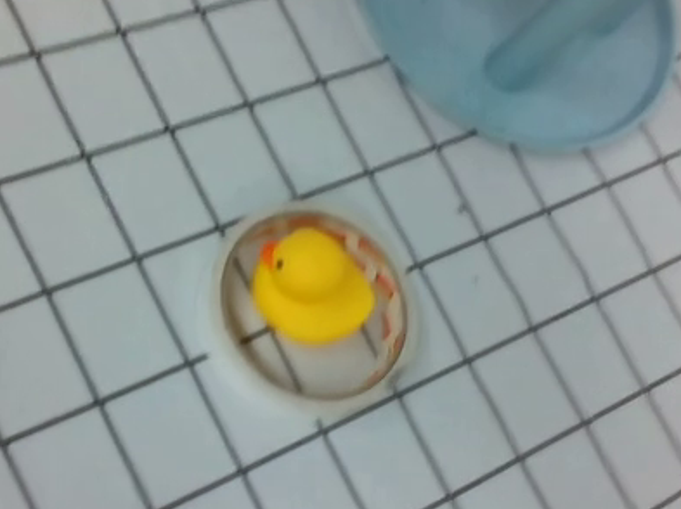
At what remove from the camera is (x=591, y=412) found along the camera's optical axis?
48.4 centimetres

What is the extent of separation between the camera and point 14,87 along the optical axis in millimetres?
423

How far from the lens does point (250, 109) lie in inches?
18.29

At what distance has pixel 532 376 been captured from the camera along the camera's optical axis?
477mm

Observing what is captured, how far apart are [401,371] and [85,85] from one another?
0.177 metres

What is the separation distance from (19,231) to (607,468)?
0.276 m

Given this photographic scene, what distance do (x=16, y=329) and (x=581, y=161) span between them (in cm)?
28.7

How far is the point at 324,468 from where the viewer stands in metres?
0.422

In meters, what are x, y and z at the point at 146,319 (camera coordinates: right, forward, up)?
(-0.077, 0.412, -0.026)

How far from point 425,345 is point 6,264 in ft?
0.594

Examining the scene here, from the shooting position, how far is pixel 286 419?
422mm

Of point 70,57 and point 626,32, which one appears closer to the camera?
point 70,57

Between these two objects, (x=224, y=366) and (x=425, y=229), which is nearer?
(x=224, y=366)

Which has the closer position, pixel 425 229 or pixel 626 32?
pixel 425 229

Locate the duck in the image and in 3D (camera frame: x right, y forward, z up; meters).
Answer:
[312,283], at (-0.011, 0.405, -0.011)

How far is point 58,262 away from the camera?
40.6 centimetres

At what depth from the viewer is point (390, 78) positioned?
1.642 ft

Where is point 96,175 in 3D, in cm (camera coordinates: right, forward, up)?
(-10.0, 42.5, 3.3)
